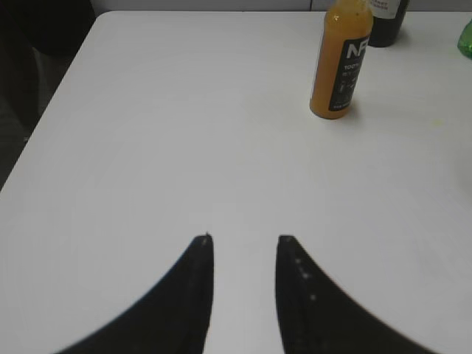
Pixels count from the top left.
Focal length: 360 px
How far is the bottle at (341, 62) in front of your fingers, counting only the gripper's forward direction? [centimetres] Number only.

27.8

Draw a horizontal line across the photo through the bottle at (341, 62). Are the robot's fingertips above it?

no

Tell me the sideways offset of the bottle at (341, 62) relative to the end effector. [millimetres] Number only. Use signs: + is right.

+99

